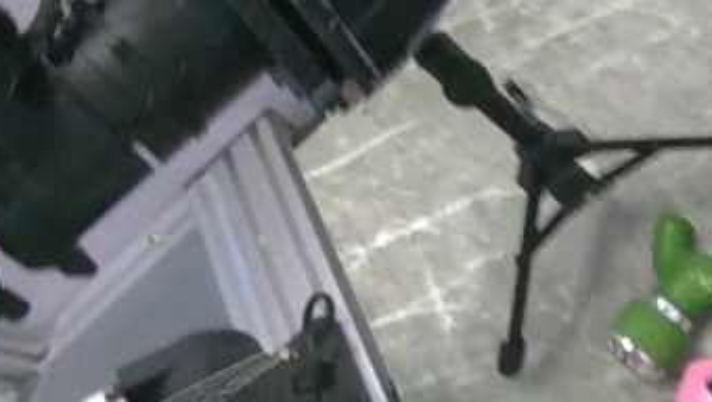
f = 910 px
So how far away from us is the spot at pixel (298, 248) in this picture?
67.1 cm.

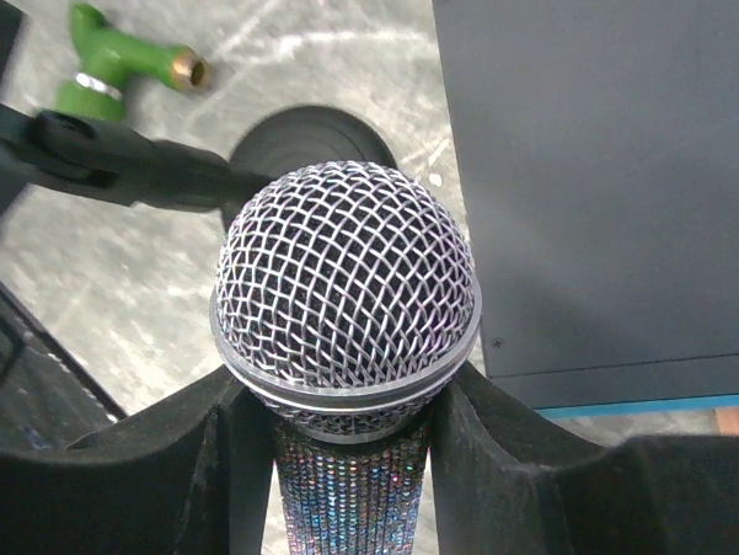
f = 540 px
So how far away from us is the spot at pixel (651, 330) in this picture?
21.5 cm.

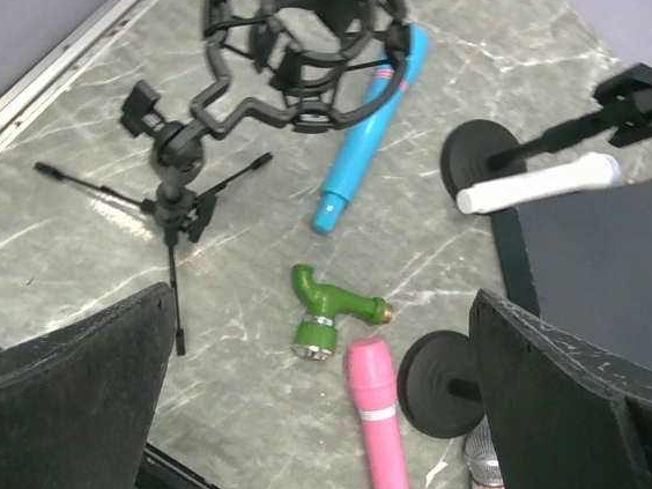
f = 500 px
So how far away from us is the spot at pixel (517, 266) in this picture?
52.6 cm.

